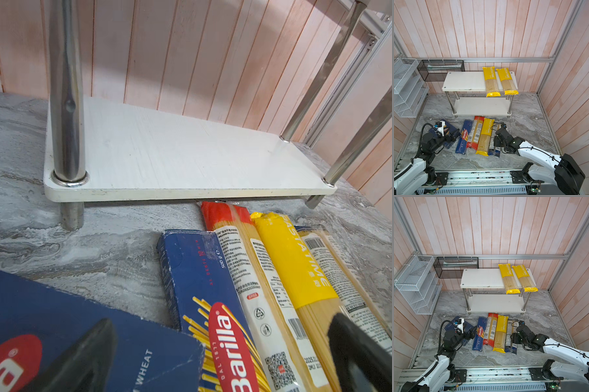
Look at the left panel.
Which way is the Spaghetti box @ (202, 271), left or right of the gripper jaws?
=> left
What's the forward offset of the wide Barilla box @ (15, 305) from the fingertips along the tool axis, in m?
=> 0.030 m
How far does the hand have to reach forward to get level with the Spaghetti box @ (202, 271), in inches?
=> 4.5 in
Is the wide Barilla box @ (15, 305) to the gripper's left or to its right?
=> left
